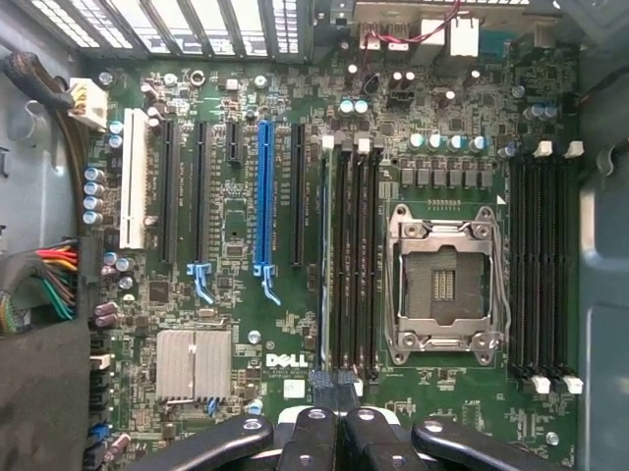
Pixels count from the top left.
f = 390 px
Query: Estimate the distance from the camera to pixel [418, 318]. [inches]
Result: The estimated depth of pixel [418, 318] from the camera is 9.7 inches.
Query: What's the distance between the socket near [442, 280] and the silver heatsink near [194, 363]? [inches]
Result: A string stretched from the socket near [442, 280] to the silver heatsink near [194, 363] would measure 6.5 inches.
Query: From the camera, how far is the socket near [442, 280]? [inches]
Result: The socket near [442, 280] has a depth from the camera of 9.8 inches.
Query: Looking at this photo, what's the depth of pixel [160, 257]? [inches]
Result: Pixel [160, 257] is at a depth of 9.4 inches.
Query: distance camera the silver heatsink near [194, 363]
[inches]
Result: Measured from the camera, the silver heatsink near [194, 363] is 9.4 inches away.
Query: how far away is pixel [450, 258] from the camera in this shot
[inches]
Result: The picture puts pixel [450, 258] at a depth of 9.8 inches.
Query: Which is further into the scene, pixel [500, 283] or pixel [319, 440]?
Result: Between pixel [500, 283] and pixel [319, 440], the more distant from the lens is pixel [500, 283].
